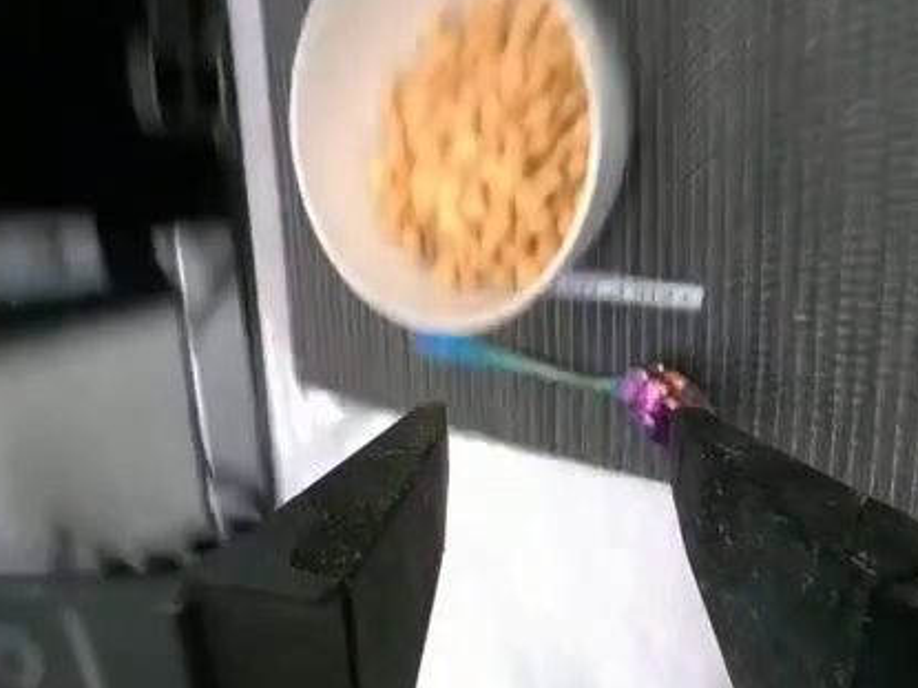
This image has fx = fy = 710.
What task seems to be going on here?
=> A gripper seems to be reaching toward a thin stick with a shiny purple end, perhaps to pick it up.
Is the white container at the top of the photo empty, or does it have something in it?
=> It is partly filled with small tan pieces.
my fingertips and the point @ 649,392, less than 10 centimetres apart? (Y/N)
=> N.
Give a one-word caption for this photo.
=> Gripper
